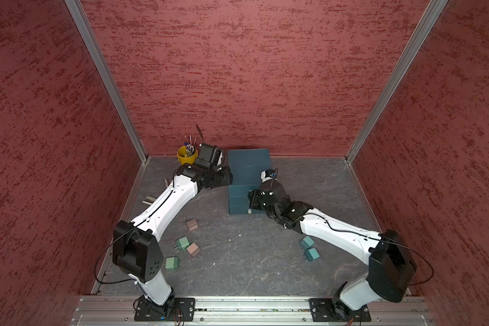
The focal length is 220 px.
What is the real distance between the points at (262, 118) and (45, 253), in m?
0.96
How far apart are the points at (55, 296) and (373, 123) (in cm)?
144.2
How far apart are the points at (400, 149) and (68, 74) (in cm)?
126.9
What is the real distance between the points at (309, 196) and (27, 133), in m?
1.07
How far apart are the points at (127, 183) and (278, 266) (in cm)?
83.2
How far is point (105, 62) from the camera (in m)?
0.86
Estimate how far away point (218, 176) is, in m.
0.73
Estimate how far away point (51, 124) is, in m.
0.65
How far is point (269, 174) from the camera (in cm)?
74.1
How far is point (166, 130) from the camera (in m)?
1.13
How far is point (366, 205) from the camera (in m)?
1.09
